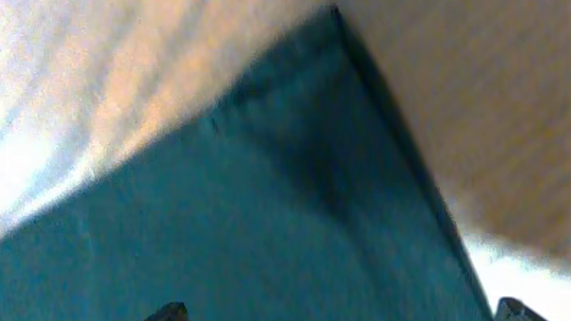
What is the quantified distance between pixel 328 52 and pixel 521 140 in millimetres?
60

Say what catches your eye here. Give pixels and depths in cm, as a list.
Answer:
- shirt (285,199): 15.0 cm

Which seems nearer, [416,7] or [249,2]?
[416,7]

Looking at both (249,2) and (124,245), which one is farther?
(124,245)

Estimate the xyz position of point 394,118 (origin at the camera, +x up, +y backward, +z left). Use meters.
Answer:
(0.012, -0.130, -0.031)

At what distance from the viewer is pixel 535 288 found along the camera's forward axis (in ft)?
0.379

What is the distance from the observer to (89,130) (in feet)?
0.623

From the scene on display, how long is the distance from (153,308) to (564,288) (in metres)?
0.142

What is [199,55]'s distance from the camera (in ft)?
0.530

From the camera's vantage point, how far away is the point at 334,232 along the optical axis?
0.468 ft

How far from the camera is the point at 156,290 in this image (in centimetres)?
18.0

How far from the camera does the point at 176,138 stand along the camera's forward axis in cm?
17.0

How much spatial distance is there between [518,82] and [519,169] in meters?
0.022

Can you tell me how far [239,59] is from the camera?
0.154 metres

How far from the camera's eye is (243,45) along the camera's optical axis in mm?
153

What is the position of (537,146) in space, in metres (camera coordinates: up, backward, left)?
(0.004, -0.113, -0.064)

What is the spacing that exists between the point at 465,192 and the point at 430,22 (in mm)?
47
